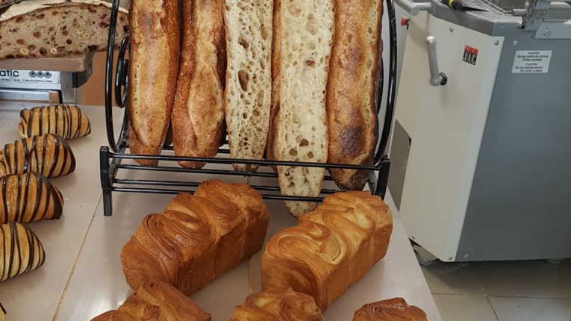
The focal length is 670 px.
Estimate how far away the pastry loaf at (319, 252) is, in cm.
91.8
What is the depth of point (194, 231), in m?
0.905
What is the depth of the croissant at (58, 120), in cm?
130.8
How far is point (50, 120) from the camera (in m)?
1.283
